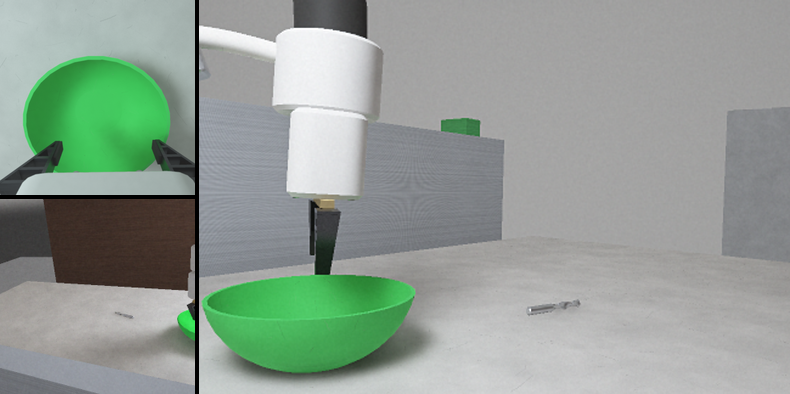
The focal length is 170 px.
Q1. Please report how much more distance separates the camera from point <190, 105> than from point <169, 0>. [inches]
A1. Measured from the camera, point <190, 105> sits behind point <169, 0> by 1.5 inches.

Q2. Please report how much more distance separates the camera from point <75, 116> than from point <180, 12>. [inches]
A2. Measured from the camera, point <75, 116> sits behind point <180, 12> by 1.6 inches.

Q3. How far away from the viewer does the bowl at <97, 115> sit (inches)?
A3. The distance from the camera to the bowl at <97, 115> is 7.9 inches.

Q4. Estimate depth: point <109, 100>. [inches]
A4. Relative to the camera, point <109, 100> sits at a depth of 7.6 inches.

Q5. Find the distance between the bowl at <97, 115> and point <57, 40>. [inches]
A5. The direct distance between the bowl at <97, 115> and point <57, 40> works out to 3.7 inches.

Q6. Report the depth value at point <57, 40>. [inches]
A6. Point <57, 40> is at a depth of 6.9 inches.

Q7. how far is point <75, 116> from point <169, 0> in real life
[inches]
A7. Measured in 3D, the distance from point <169, 0> to point <75, 116> is 6.2 inches.

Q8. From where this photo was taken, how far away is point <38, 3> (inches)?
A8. Point <38, 3> has a depth from the camera of 6.5 inches.

